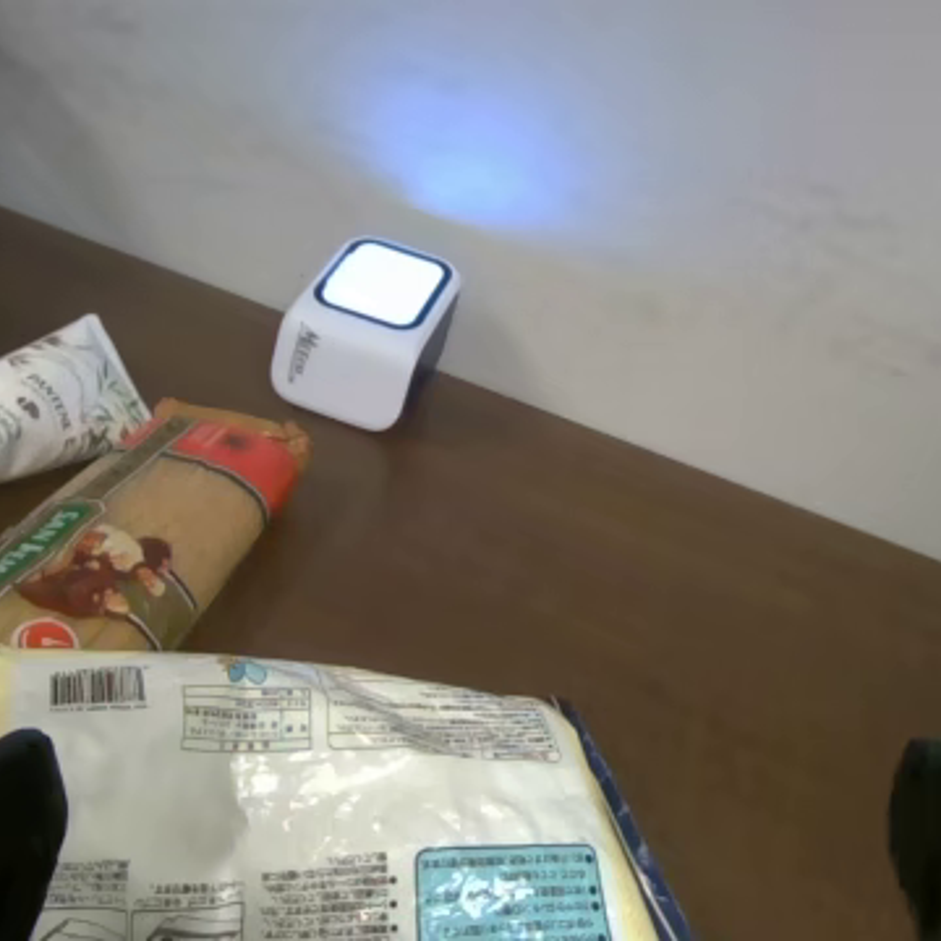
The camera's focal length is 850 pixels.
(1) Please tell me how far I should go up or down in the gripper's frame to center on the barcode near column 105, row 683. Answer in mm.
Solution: The TCP, moving up or down in the gripper's own frame to center on the barcode near column 105, row 683, needs to go 91 millimeters down.
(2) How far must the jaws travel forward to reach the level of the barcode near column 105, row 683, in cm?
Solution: Ignoring sideways offset, the barcode near column 105, row 683 is ahead of the fingertips along the approach axis by 12.9 centimeters.
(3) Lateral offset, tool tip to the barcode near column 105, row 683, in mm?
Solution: The horizontal offset in the image from the tool tip to the barcode near column 105, row 683 is 110 millimeters to the left.
